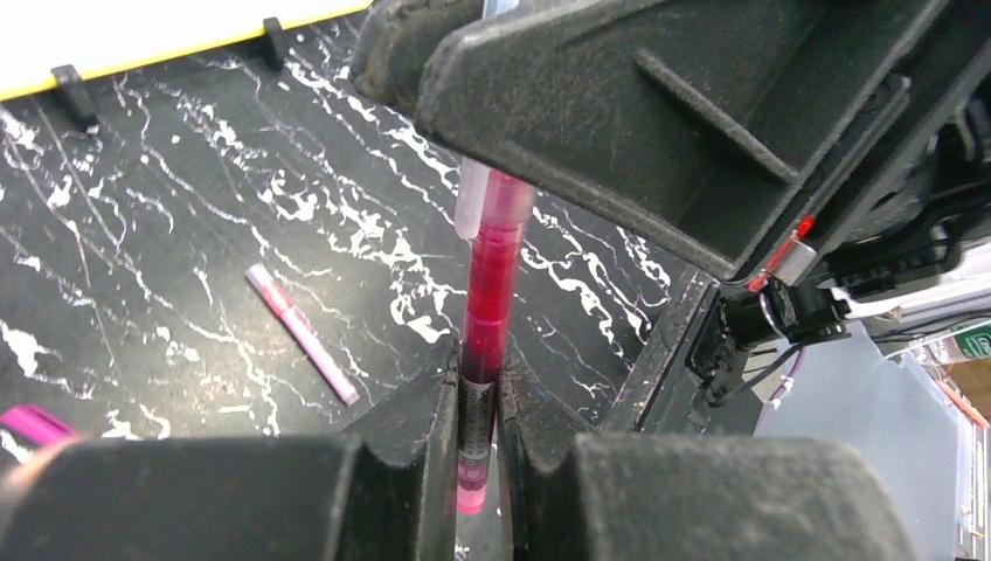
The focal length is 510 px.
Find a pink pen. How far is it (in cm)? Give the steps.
Location: (260, 277)
Edges: (251, 266), (355, 400)
Size in the image = √((355 − 251)² + (400 − 266)²) = 170 px
Real size ≈ 12.0 cm
Depth = focal length × real size / size in the image = 510 × 12.0 / 170 = 36.0 cm
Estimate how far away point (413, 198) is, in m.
0.45
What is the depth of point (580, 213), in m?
0.55
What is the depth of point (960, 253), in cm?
20.0
